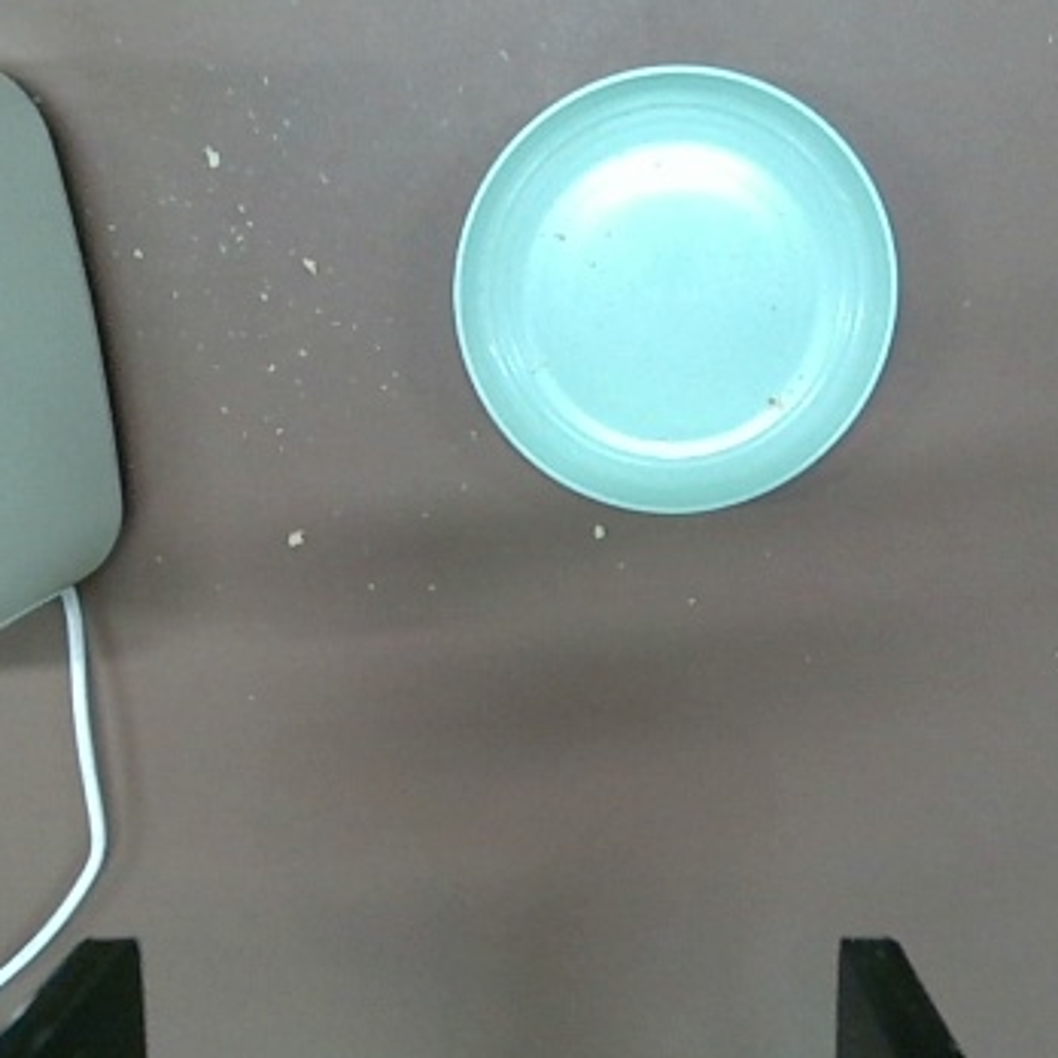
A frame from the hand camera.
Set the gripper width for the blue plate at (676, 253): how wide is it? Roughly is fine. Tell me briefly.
Maybe 199 mm.
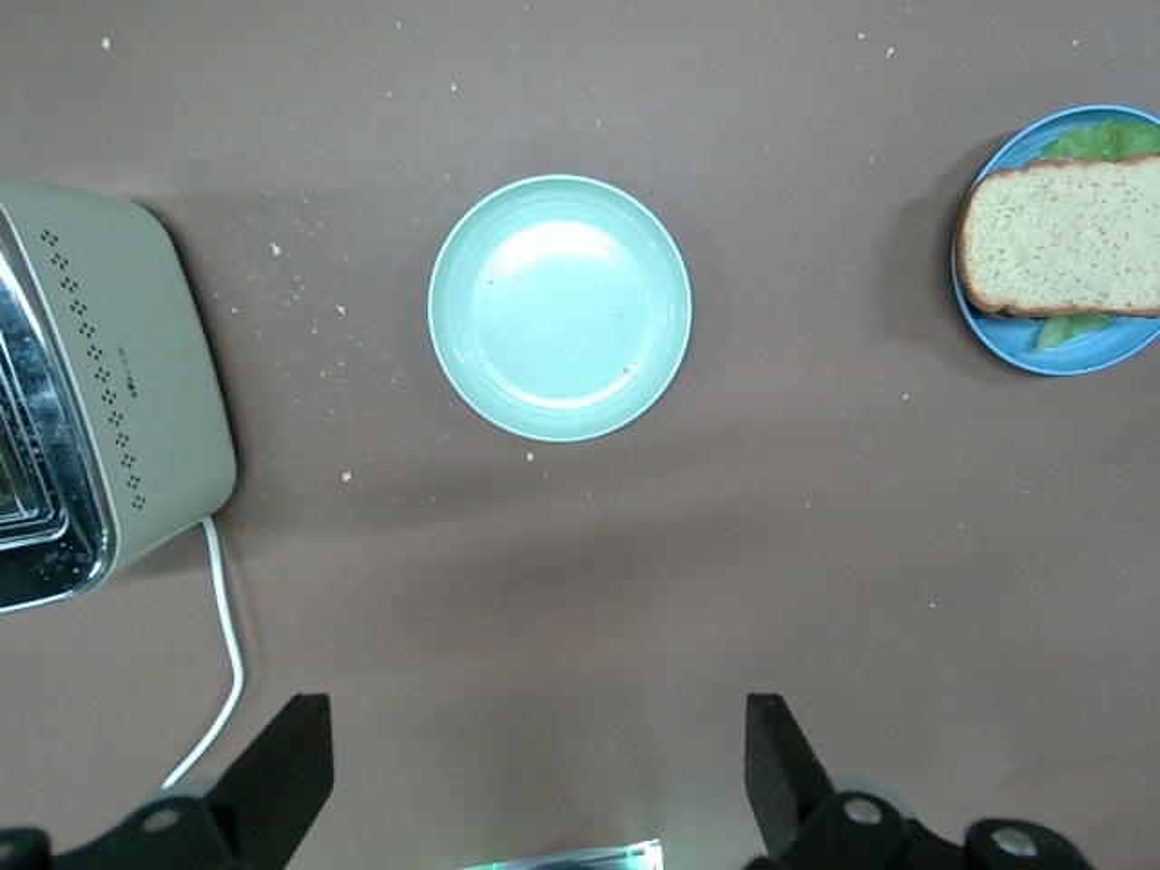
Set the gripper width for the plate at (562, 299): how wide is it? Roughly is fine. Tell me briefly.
Maybe 199 mm.
